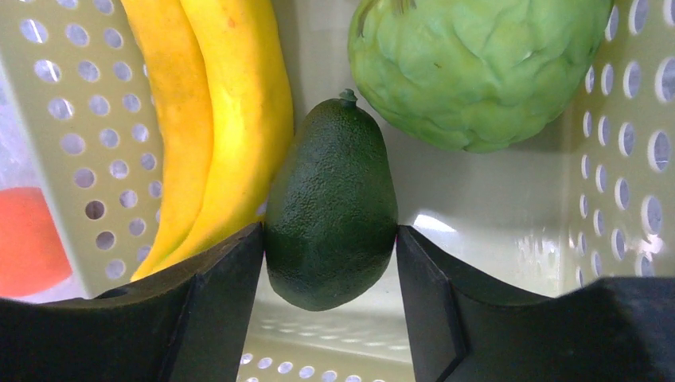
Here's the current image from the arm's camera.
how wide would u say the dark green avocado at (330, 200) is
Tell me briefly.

About 2.0 inches.

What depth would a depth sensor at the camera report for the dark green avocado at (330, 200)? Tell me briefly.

Maybe 4.9 inches.

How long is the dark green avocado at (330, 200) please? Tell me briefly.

3.3 inches.

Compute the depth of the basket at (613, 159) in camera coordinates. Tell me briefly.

The basket at (613, 159) sits about 3.9 inches away.

